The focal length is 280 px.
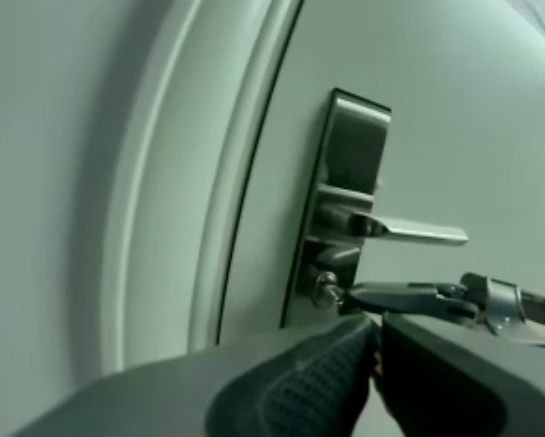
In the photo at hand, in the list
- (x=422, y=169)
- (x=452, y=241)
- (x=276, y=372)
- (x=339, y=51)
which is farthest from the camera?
(x=422, y=169)

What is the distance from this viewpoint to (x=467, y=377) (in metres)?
0.056

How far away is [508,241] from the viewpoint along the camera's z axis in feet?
1.050

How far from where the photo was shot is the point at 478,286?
192 mm

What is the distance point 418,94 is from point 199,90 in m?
0.233

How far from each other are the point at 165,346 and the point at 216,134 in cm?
20.5

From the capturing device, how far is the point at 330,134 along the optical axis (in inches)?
10.34

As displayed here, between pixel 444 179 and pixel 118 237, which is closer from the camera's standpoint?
pixel 118 237

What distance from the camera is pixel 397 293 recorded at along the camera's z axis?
0.209 m

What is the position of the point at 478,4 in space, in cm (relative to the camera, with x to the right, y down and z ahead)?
(26.9, -30.6, 25.6)

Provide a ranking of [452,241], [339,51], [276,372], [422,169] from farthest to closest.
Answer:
[422,169]
[339,51]
[452,241]
[276,372]

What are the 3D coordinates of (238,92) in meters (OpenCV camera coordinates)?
(-0.035, -0.113, 0.254)

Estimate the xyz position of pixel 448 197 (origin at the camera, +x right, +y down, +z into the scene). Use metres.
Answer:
(0.211, -0.022, 0.297)

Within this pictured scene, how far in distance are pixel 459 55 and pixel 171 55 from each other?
33.2 centimetres

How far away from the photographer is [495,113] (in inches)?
11.22

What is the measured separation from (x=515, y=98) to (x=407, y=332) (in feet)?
1.388

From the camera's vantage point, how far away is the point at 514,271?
330 millimetres

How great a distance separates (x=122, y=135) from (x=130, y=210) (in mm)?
61

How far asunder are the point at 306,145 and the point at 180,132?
0.114 m

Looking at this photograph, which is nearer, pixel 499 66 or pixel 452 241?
pixel 452 241

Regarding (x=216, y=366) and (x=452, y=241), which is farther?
(x=452, y=241)

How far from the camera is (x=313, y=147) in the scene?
27.1 cm

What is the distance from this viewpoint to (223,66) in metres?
0.243
